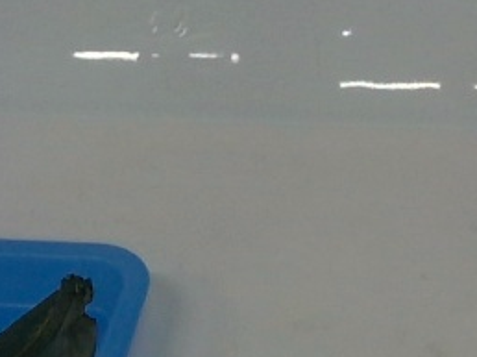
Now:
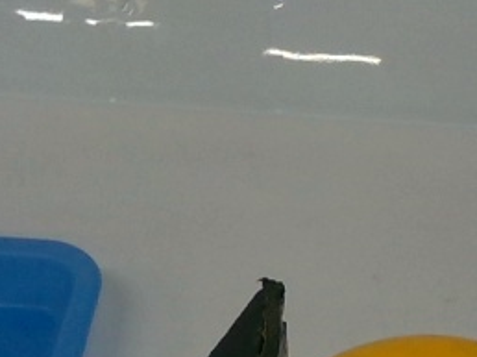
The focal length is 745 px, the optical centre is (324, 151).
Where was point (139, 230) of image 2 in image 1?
[191, 236]
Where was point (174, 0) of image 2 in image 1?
[224, 18]
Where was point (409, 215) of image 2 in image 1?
[460, 216]
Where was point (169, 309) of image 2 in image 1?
[218, 310]
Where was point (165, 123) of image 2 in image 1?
[219, 136]
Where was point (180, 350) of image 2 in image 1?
[227, 348]
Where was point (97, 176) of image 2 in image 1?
[152, 188]
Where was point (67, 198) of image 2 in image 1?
[123, 209]
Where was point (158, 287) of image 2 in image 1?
[207, 289]
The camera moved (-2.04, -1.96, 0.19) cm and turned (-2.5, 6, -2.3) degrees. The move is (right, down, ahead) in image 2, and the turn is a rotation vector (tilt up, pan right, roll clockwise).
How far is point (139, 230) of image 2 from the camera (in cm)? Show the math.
In image 1: (191, 236)
Lens distortion: small
With the camera's turn undone = (191, 236) rotated by (2.5, -6, 2.3) degrees = (107, 198)
Shift in x = 107 − 139 = -32 px
Pixels from centre = 107 − 324 = -217 px
Depth = (focal length × move right − pixels from centre × move ahead) / shift = (745 × (-2.04) − (-217) × 0.19) / (-32) = (-1519.8 − (-41.23)) / (-32) = -1478.57 / (-32) = 46.2 cm
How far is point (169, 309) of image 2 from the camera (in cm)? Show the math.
In image 1: (218, 310)
Lens distortion: small
With the camera's turn undone = (218, 310) rotated by (2.5, -6, 2.3) degrees = (132, 273)
Shift in x = 132 − 169 = -37 px
Pixels from centre = 132 − 324 = -192 px
Depth = (focal length × move right − pixels from centre × move ahead) / shift = (745 × (-2.04) − (-192) × 0.19) / (-37) = (-1519.8 − (-36.48)) / (-37) = -1483.32 / (-37) = 40.1 cm
